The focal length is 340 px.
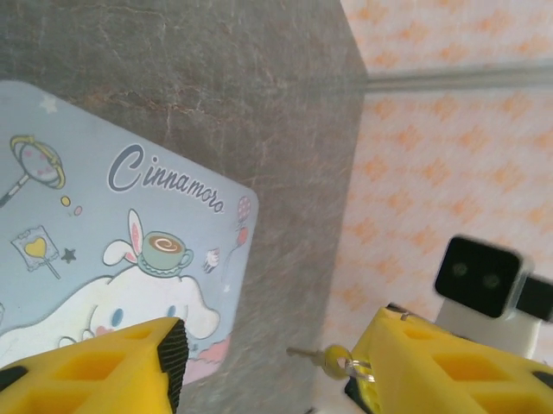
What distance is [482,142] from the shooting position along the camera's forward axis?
2.189 ft

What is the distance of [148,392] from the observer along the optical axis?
0.226 ft

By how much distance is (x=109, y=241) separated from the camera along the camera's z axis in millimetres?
147

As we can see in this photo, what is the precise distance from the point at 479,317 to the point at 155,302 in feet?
0.607

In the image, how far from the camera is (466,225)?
65.1 centimetres

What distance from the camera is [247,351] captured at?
0.416m

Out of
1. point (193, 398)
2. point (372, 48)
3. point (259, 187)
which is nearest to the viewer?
point (193, 398)

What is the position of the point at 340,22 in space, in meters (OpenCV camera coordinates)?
(0.112, -0.305, 0.556)

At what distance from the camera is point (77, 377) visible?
2.68 inches

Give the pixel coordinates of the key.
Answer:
(320, 356)

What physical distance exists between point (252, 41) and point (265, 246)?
232 millimetres

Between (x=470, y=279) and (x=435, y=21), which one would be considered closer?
(x=470, y=279)

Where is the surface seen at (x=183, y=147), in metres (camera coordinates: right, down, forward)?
(-0.074, -0.050, 0.282)

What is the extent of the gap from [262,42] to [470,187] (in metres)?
0.517

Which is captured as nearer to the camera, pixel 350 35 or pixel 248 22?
pixel 248 22

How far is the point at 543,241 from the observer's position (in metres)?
0.592

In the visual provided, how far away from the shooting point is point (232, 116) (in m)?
0.334

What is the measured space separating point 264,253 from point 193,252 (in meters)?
0.235
